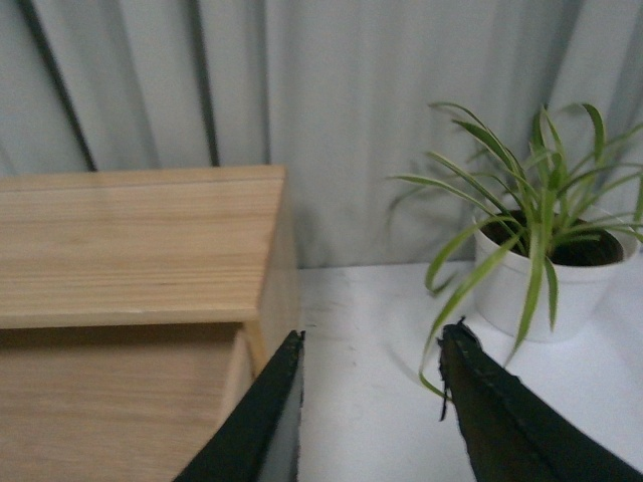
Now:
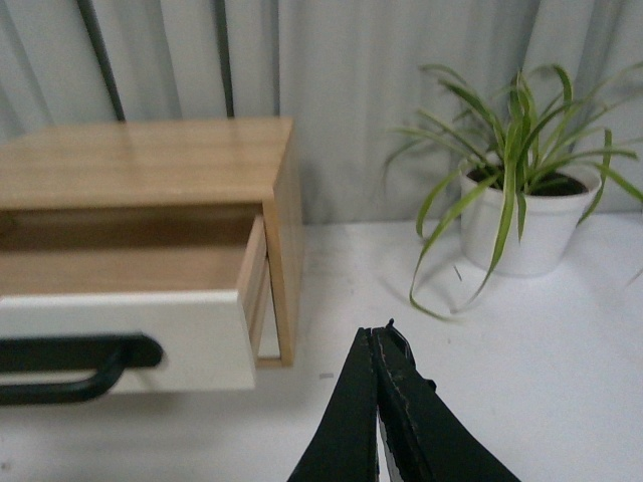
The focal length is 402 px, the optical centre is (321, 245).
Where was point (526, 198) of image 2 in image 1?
[556, 266]
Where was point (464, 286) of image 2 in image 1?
hidden
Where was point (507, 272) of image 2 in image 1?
[529, 337]
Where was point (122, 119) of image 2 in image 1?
[91, 163]
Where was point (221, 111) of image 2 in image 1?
[204, 153]
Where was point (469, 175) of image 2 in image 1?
[487, 229]
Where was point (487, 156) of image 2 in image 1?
[504, 199]
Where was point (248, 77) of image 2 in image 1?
[233, 118]
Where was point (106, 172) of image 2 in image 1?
[55, 268]
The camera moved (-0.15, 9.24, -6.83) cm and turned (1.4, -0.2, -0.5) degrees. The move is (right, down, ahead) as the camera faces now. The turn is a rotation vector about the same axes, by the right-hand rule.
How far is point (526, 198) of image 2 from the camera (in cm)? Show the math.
Match in image 1: (556, 266)
Lens distortion: small
With the camera's turn undone = (556, 266) rotated by (-1.4, 0.2, 0.5) degrees = (558, 278)
Disparity in y = 278 - 198 = 80 px
Pixels from centre = 278 - 245 = 33 px
Depth = (focal length * move down - pixels from centre * move ahead) / disparity = (402 * 9.24 - 33 * (-6.83)) / 80 = (3714.48 - (-225.39)) / 80 = 3939.87 / 80 = 49.2 cm
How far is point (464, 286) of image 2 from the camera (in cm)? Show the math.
Match in image 1: hidden, so can't triangulate
Depth ≈ 55.6 cm
